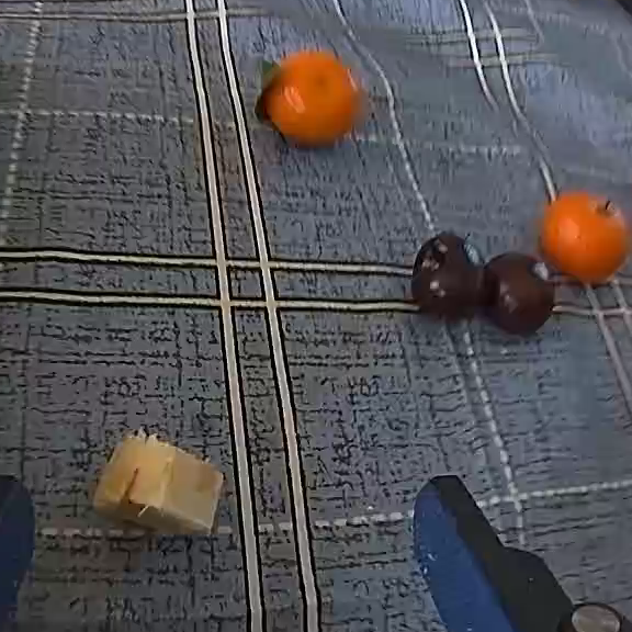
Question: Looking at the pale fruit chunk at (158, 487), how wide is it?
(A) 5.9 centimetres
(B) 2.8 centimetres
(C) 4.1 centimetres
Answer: B

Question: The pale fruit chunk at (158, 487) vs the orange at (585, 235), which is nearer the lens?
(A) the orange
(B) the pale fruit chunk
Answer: B

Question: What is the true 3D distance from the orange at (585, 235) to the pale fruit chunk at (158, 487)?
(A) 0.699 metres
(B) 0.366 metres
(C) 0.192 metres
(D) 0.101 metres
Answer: C

